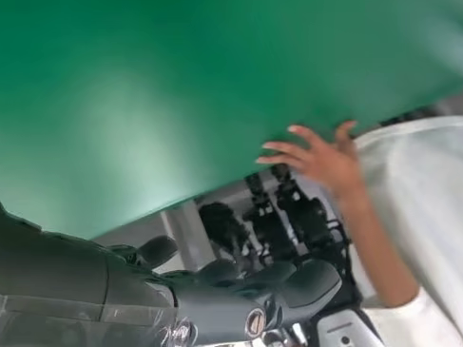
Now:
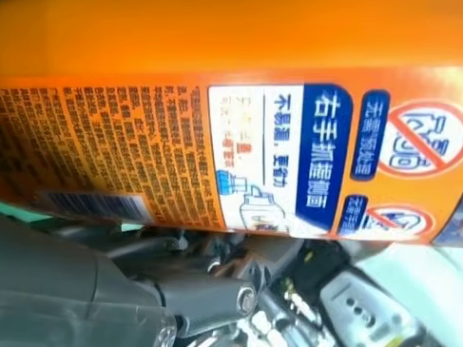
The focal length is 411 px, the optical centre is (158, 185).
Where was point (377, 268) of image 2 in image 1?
[384, 321]
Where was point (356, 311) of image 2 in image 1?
out of view
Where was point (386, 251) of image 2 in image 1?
[398, 309]
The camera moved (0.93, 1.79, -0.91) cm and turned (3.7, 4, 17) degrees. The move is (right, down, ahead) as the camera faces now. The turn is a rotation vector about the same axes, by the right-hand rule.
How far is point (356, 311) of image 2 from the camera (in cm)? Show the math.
In image 1: out of view, so can't triangulate
Estimated depth ≈ 173.4 cm
